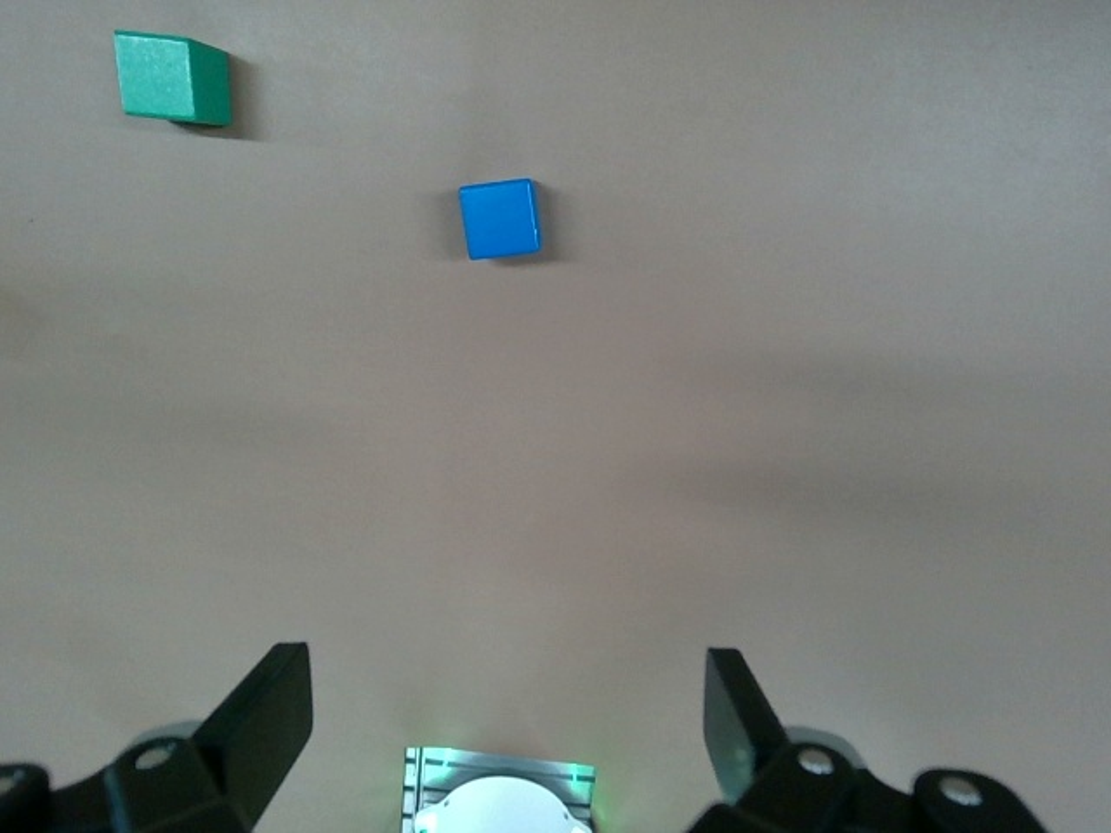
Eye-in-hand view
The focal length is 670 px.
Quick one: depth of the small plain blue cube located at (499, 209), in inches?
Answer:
About 18.1in.
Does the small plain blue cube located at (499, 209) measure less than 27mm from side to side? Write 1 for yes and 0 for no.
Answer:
0
